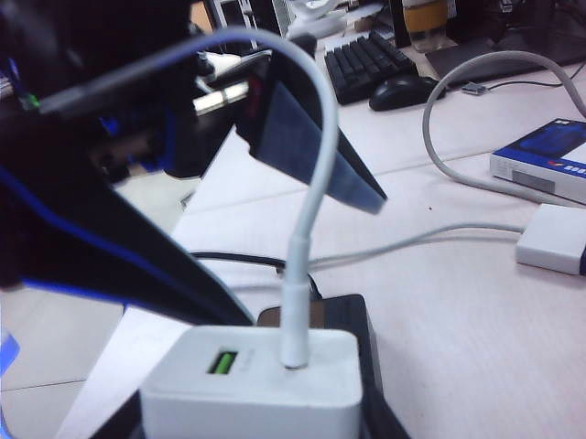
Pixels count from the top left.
From this vantage point, how far off is point <413, 176>? A rough figure will do. -> 441 mm.
Is point <500, 78> nearer the camera than point <4, 399> is? (yes/no) -> Yes.
Point <54, 400> is how far from point <383, 320>? A rough figure will do. -> 1361 mm.
What depth does the camera see point <421, 250> at? A rough figure will do. -> 335 mm.
Work out how far point <54, 400> is from the camera's viewpoint. A rough figure will do. -> 1271 mm.
What's the 3D distance point <500, 78> to point <4, 399>? A rough figure will do. -> 1653 mm.
If you measured from the camera, would point <383, 320> or point <85, 305> be closer? -> Point <383, 320>.
